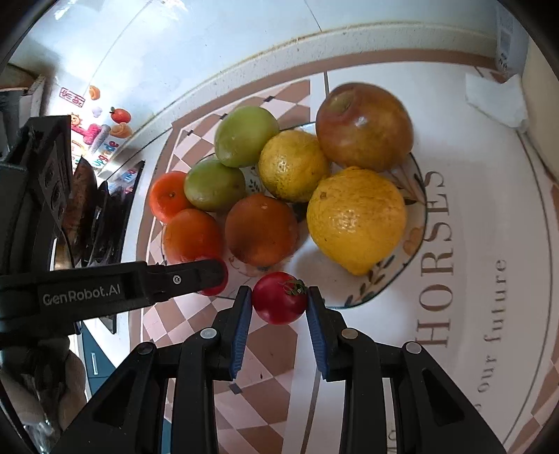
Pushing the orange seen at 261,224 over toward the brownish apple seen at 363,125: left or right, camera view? right
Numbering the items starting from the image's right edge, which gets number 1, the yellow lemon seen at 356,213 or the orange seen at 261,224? the yellow lemon
